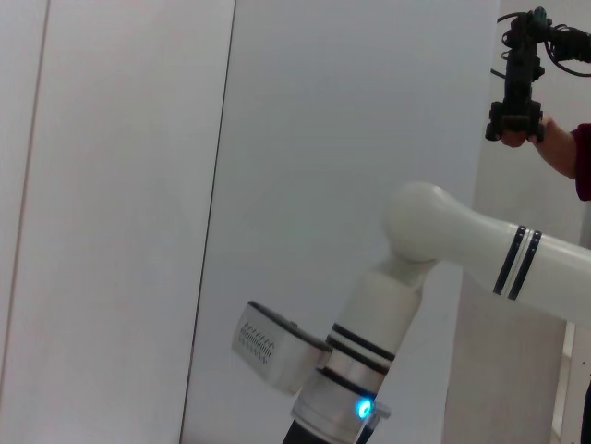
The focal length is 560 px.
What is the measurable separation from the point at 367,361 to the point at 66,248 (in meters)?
0.32

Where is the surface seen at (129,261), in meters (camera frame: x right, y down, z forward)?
(-0.195, 0.045, 0.688)

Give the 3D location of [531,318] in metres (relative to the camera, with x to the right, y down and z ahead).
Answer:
(0.697, 0.272, 1.638)

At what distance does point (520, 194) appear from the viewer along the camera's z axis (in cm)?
177.9

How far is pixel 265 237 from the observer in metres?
0.85

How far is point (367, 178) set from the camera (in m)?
0.82

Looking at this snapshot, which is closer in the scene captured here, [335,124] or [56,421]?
[56,421]

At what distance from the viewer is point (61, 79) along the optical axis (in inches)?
21.21

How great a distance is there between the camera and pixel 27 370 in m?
0.55

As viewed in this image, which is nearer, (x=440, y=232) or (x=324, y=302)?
(x=440, y=232)

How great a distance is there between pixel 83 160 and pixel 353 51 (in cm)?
44.0

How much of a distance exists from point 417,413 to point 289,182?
1.239 feet

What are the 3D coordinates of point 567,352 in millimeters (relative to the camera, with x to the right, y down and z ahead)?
(785, 363, 1606)

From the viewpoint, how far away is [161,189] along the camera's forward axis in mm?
736

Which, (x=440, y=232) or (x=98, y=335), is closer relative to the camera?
(x=440, y=232)

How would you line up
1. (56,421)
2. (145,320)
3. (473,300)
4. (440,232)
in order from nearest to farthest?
(440,232), (56,421), (145,320), (473,300)

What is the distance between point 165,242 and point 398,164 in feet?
1.14

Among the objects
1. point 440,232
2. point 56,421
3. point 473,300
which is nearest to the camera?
point 440,232

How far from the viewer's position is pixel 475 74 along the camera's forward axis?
0.80m

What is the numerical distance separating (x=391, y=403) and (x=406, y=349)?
8.0 cm

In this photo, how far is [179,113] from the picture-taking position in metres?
0.76

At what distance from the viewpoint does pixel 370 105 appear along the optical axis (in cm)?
82.6

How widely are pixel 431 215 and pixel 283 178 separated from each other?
0.40 m
